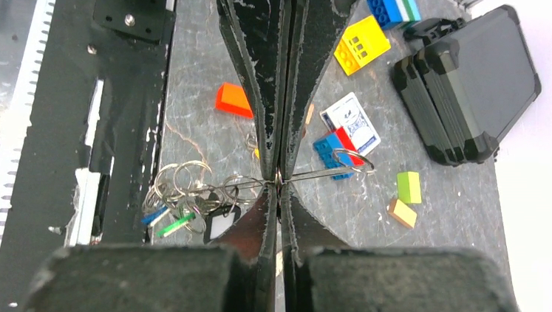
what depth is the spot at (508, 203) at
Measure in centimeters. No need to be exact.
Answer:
67 centimeters from the camera.
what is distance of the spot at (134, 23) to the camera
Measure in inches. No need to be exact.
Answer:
I'd say 14 inches.
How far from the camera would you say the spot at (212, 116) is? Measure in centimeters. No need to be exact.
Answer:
Roughly 39 centimeters from the viewpoint.
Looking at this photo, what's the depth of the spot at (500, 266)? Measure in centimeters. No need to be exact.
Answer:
63 centimeters.
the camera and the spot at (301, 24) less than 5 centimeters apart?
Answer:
no
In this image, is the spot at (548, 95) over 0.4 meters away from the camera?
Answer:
yes
